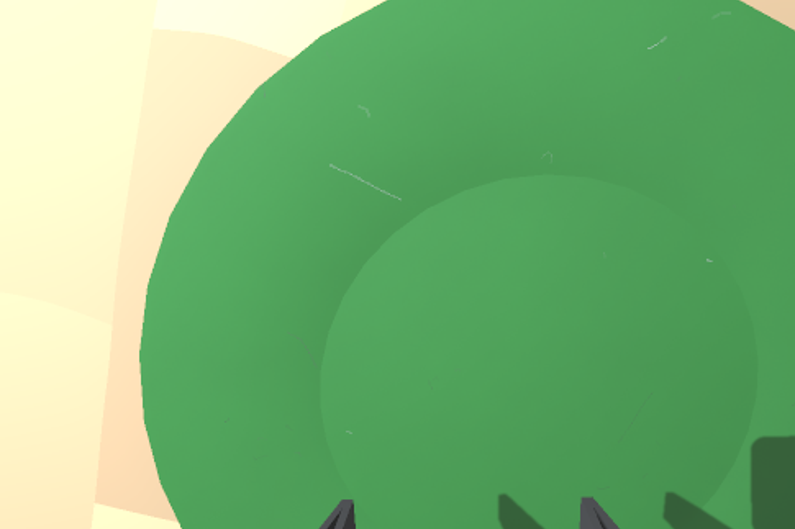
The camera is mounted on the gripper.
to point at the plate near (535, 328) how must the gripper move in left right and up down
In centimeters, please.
2.4 right and 2.0 up
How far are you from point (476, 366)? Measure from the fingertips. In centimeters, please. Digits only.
8.0
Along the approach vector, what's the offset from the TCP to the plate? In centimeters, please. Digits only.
8.1
